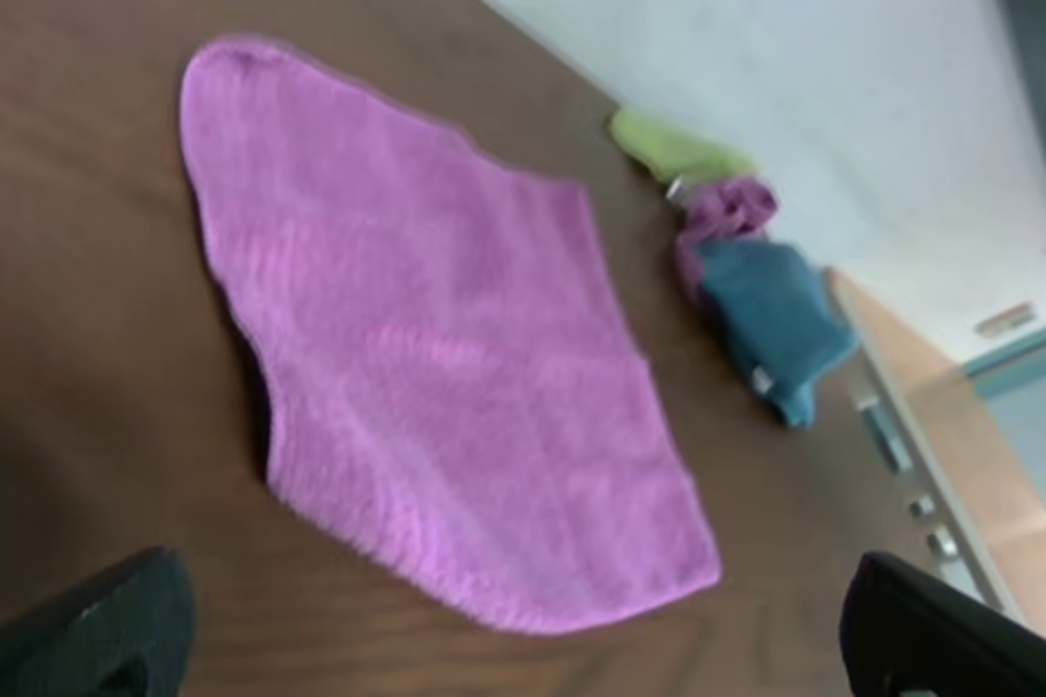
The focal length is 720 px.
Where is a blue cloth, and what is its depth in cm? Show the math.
Pixel: (762, 288)
Opposite edges: (729, 350), (822, 293)
Apparent size = √((822 - 729)² + (350 - 293)²) = 109 px
Real size ≈ 9.4 cm
Depth = focal length × real size / apparent size = 720 × 9.4 / 109 = 62.1 cm
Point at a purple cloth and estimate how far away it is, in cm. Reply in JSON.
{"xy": [733, 204], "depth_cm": 77.2}
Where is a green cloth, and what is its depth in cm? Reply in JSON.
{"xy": [678, 156], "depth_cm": 76.7}
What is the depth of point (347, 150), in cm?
36.2
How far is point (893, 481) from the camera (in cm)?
90.3
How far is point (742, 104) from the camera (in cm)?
87.5
